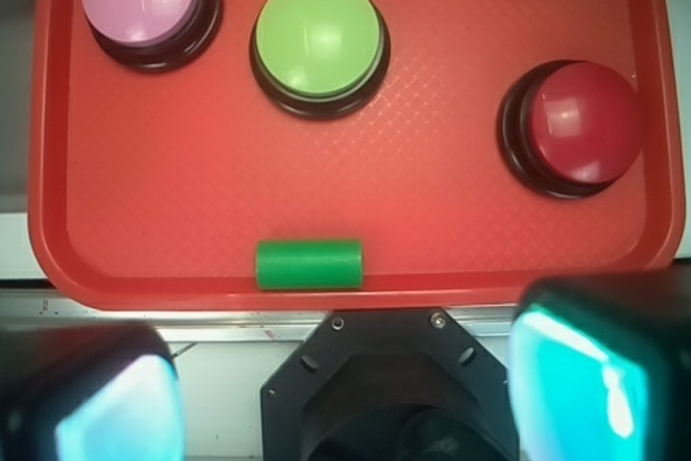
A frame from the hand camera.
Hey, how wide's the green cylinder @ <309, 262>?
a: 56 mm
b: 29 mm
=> b: 29 mm
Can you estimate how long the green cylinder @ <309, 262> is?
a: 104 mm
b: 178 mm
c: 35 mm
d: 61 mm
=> d: 61 mm
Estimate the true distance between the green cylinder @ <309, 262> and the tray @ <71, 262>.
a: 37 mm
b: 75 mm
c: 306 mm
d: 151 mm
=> d: 151 mm
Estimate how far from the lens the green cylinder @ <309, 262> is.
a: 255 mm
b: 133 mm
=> a: 255 mm
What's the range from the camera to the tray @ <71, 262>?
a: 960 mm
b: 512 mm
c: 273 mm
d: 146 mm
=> c: 273 mm
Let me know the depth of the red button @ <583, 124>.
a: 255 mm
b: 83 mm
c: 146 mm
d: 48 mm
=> a: 255 mm
